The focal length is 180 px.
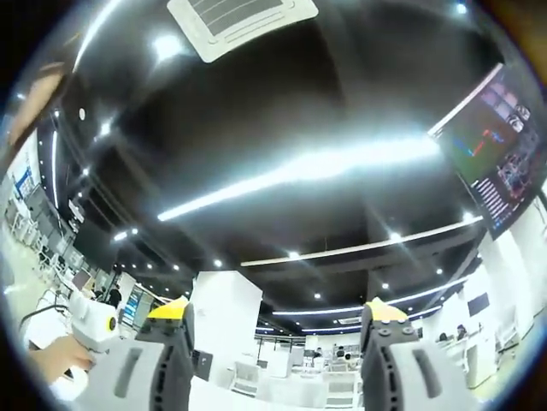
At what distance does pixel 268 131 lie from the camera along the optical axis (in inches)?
68.45

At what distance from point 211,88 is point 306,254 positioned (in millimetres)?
2729

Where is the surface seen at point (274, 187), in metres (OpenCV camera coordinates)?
(-0.018, -0.393, 2.286)

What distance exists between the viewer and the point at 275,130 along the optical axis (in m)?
1.723

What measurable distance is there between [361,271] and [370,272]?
0.775 ft

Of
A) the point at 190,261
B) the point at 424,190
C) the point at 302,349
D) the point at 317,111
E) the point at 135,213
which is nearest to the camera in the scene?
the point at 317,111

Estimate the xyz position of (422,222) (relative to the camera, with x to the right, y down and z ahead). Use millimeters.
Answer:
(2373, 70, 2211)

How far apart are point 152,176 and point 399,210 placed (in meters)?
3.807

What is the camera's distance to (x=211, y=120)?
5.578ft

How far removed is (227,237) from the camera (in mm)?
3105

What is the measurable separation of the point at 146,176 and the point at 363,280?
4666 millimetres

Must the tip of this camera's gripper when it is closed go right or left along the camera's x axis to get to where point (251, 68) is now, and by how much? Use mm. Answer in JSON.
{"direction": "left", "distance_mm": 245}

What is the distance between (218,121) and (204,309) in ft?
10.231

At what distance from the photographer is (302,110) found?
1536 millimetres

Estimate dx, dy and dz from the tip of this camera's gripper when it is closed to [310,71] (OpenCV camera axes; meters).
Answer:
(0.307, -1.408, 1.109)

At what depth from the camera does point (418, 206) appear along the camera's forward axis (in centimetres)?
206.0

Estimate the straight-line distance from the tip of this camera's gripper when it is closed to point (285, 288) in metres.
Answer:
4.235

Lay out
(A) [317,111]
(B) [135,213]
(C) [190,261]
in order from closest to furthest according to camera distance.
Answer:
(A) [317,111], (B) [135,213], (C) [190,261]

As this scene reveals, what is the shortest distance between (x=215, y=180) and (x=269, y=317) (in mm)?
4238

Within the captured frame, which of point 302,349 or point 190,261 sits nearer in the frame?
point 190,261

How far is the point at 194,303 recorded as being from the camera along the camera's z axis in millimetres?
3081

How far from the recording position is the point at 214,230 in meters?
3.027

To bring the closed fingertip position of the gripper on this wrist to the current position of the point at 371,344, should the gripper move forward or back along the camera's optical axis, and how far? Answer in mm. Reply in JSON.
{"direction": "back", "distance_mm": 70}

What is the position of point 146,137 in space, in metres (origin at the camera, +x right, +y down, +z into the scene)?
(-1.809, -1.122, 1.846)

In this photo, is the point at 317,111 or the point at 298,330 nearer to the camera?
the point at 317,111

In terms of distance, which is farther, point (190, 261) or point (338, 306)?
point (338, 306)

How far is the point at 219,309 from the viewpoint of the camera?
2819 millimetres
